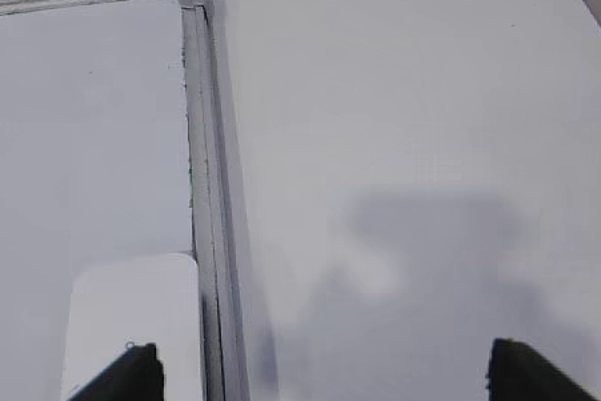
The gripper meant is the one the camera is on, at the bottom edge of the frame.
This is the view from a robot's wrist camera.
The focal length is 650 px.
Operator: Approach-axis distance from fingertips to the eraser seen at (175, 319), please.
Robot: 6.6 inches
Operator: If I wanted my jaws lined up with the eraser seen at (175, 319), how far would I slide sideways?
Robot: 2.6 inches to the left
